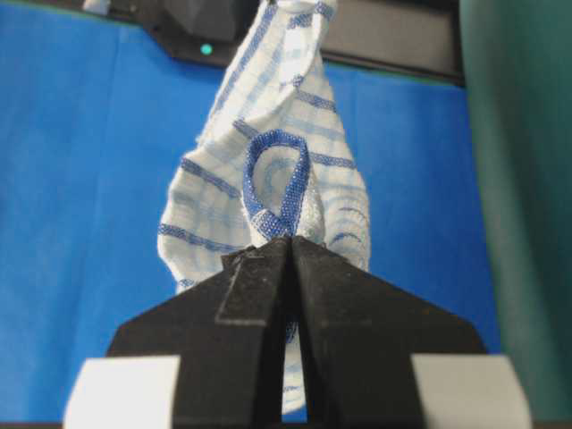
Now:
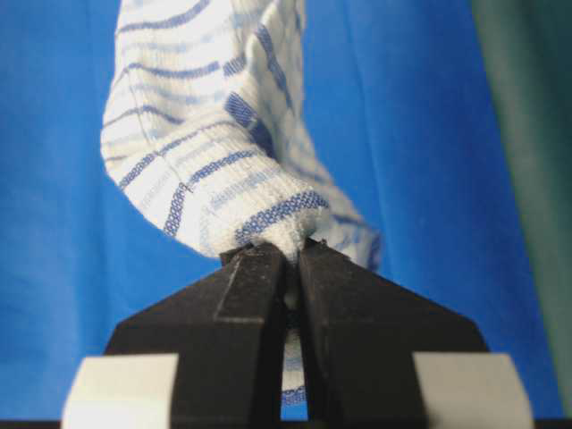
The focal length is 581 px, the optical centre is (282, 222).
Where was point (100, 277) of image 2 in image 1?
[61, 383]
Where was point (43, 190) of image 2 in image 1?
[20, 281]
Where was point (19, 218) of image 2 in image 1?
out of view
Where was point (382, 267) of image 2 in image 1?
hidden
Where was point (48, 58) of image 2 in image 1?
[54, 149]
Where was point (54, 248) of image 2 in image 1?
[19, 344]
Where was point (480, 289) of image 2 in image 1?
out of view
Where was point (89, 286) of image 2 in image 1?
[47, 392]
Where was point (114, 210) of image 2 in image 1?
[91, 312]
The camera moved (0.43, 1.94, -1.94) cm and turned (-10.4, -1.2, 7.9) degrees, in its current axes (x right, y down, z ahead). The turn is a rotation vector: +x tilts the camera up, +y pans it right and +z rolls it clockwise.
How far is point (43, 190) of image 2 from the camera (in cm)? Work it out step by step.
Match in image 1: (20, 281)
Lens distortion: small
Corrected for the turn = (20, 281) rotated by (10.4, 1.2, -7.9) degrees = (40, 210)
Disparity in y = 210 - 190 = 20 px
Pixels from centre = 210 - 222 = -12 px
Depth = (focal length * move down - pixels from centre * move ahead) / disparity = (581 * 1.94 - (-12) * (-1.94)) / 20 = (1127.14 - 23.28) / 20 = 1103.86 / 20 = 55.2 cm
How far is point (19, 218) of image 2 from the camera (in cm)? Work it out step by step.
Match in image 1: out of view, so can't triangulate
Depth by eye ~ 53.5 cm
